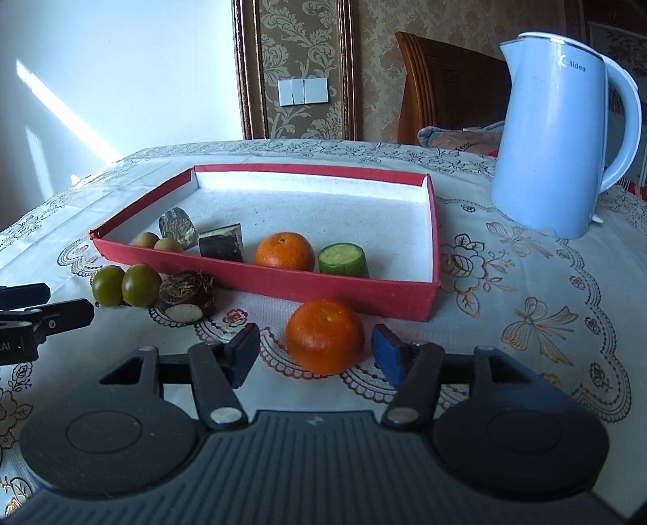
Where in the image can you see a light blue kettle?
[561,133]

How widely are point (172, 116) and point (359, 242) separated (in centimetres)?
87.8

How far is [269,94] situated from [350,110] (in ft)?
1.009

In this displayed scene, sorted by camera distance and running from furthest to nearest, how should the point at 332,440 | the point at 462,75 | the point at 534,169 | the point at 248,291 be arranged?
the point at 462,75 → the point at 534,169 → the point at 248,291 → the point at 332,440

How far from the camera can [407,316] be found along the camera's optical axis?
184mm

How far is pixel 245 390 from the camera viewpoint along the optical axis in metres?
0.151

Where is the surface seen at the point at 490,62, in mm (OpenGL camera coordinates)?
(899, 985, -1105)

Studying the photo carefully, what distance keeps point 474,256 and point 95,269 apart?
37.2 centimetres

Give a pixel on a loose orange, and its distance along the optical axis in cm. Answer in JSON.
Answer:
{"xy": [326, 335], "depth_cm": 14.7}

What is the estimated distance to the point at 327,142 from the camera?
1.927 ft

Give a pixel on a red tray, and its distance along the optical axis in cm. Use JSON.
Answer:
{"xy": [363, 297], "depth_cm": 18.2}

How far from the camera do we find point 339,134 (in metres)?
1.032

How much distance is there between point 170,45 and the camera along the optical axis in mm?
700

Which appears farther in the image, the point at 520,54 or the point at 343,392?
the point at 520,54

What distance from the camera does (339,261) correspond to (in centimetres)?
19.5

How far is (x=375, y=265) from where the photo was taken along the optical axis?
0.237m

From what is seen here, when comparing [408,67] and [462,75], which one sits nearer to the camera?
[408,67]

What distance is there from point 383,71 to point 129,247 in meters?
1.153

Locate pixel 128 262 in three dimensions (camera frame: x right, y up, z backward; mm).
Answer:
(-177, -6, -248)

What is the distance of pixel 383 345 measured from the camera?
0.111m
